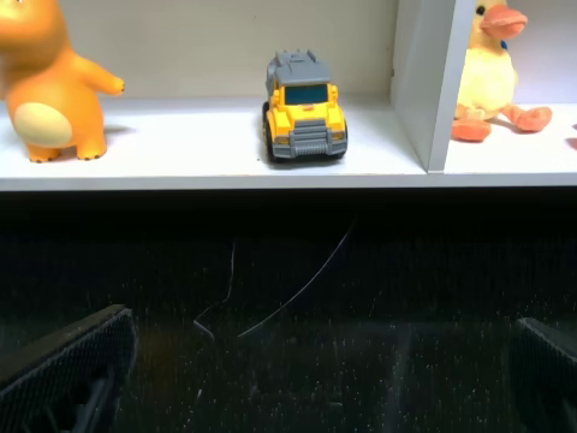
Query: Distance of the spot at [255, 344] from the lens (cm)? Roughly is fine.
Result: 28 centimetres
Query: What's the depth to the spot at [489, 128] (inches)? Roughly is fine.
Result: 13 inches
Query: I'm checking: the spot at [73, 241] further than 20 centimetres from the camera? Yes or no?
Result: yes
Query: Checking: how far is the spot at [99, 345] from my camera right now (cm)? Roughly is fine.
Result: 9 centimetres
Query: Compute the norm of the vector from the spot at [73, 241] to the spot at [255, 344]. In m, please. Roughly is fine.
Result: 0.23 metres
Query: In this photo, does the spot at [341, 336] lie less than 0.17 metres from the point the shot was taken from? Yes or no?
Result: no
